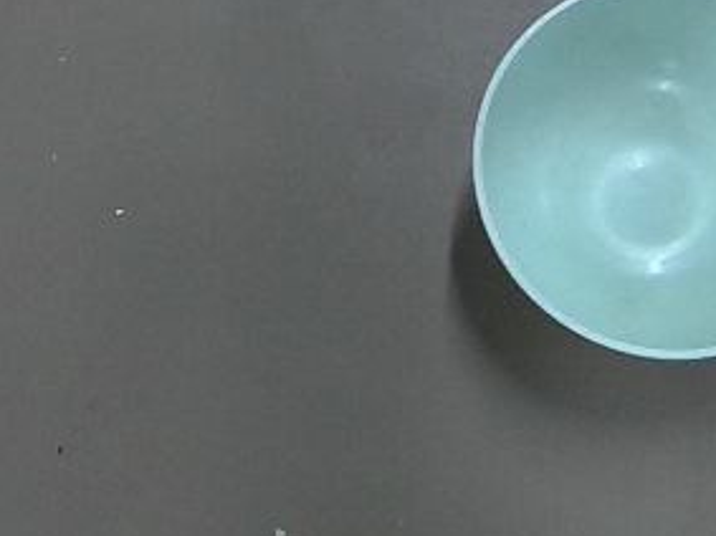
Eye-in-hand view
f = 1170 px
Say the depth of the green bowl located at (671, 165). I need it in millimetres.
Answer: Around 432 millimetres.
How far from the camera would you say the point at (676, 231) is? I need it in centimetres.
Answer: I'd estimate 42.9 centimetres.
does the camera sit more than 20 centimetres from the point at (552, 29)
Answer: yes
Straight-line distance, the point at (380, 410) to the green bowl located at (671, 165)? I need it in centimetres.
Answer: 14.3 centimetres or so.
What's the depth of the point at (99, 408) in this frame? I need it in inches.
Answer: Close to 17.9 inches.
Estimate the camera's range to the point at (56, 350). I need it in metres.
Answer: It's about 0.460 metres away.
